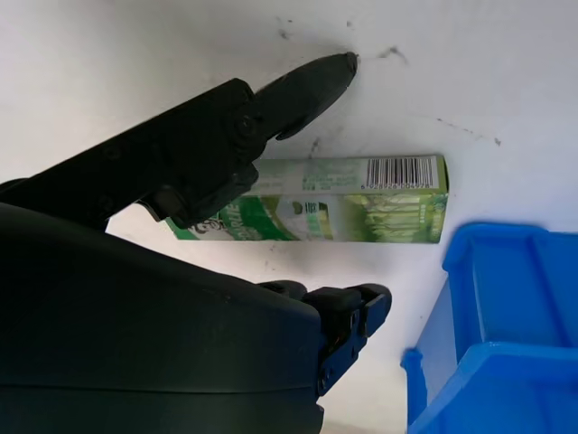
**Is the spot at <107, 88> less than 9 cm from the camera? Yes or no?**
no

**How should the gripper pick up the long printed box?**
It should close its fingers gently across the box's narrow width, so the packaging isn't crushed.

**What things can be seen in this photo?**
A black robot gripper, a green and white box with a barcode, and part of a blue plastic bin on a marked white surface.

**Where along the depth axis is the carton seen at <361, 209>, counting from the camera? Use cm. Reply in plain English.**
The camera sees the carton seen at <361, 209> at a depth of 16.6 cm.

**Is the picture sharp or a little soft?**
The picture is a little soft, with the fine print on the packaging hard to read.

